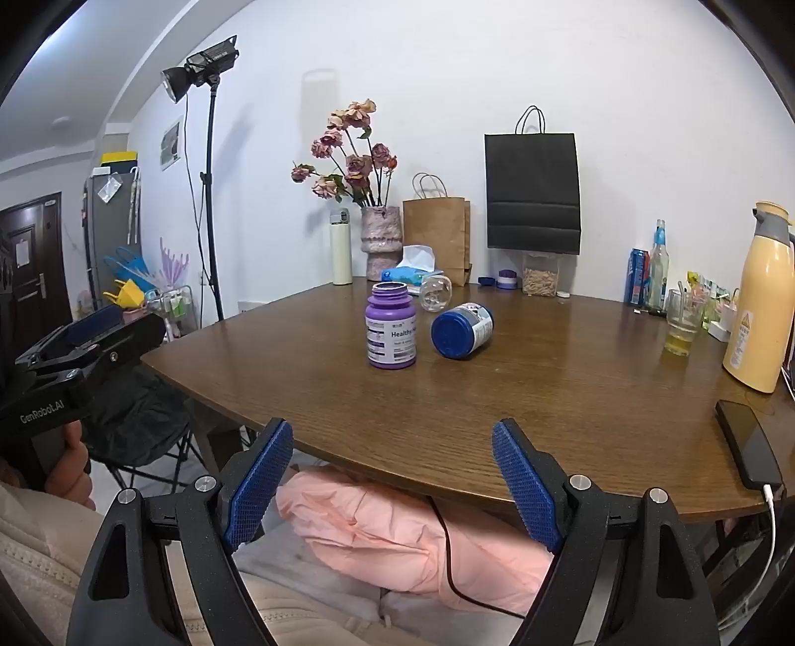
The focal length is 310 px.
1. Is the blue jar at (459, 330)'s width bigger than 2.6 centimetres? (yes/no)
Yes
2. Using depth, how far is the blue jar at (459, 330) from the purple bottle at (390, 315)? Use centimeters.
9.1 centimetres
